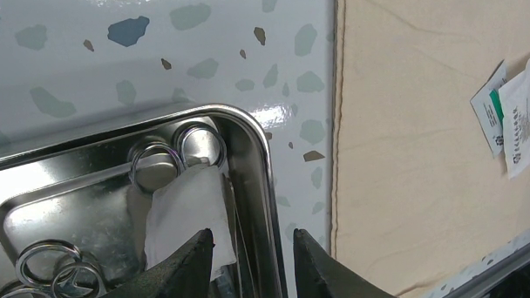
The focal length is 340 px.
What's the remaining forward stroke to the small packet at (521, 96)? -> 18.8 cm
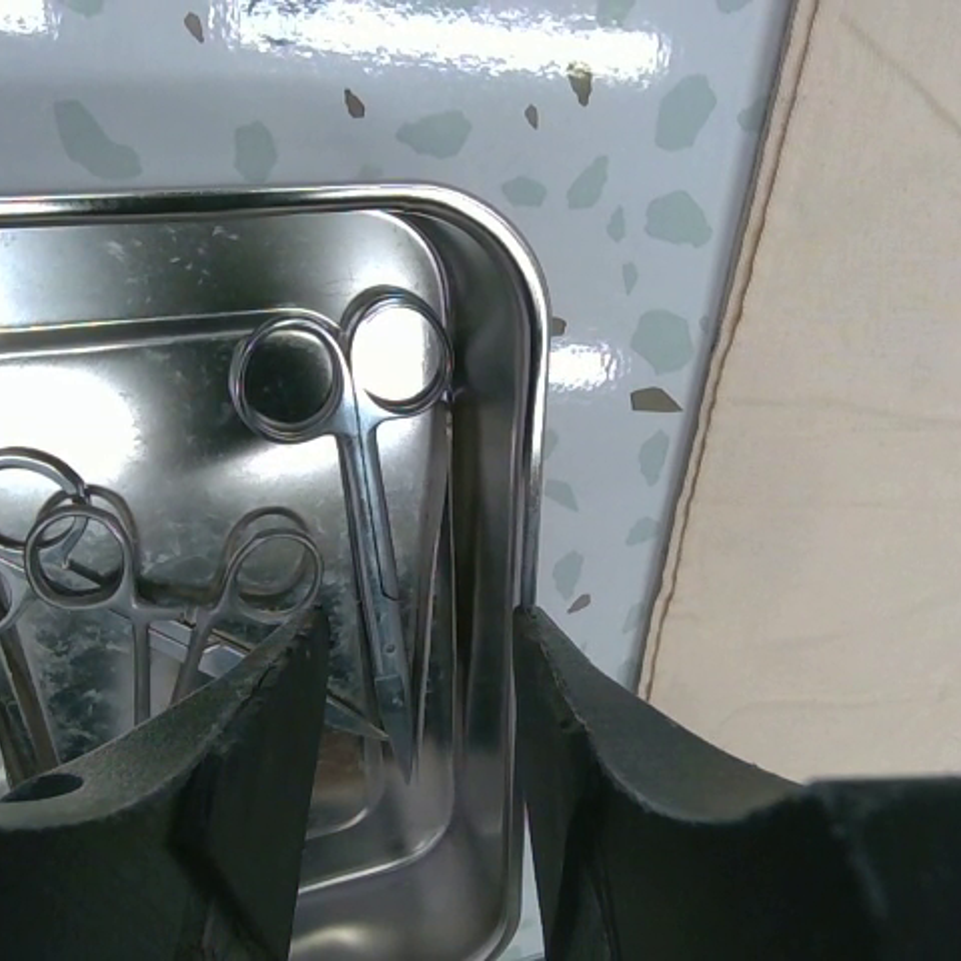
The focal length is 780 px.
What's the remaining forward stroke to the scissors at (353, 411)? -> 6.4 cm
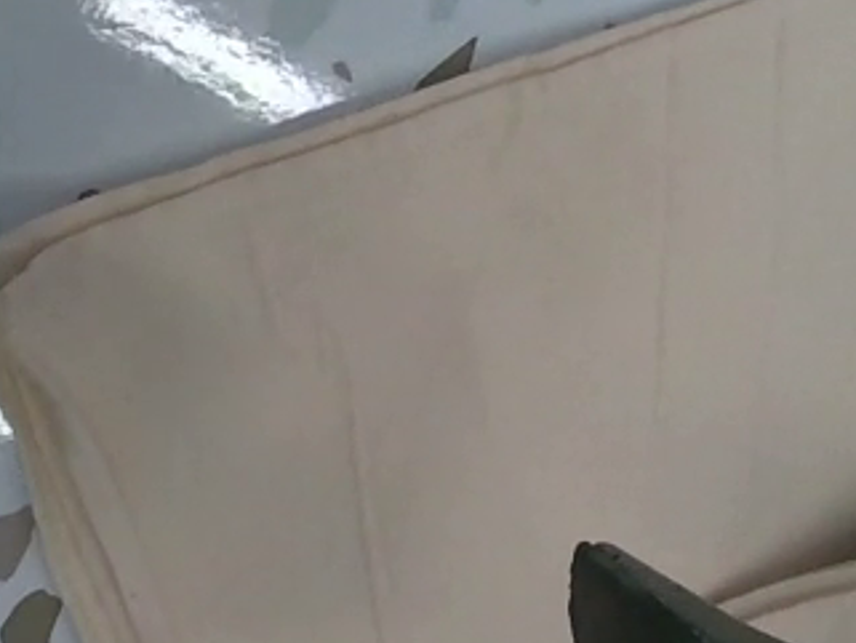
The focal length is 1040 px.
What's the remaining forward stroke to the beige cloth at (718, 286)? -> 11.9 cm
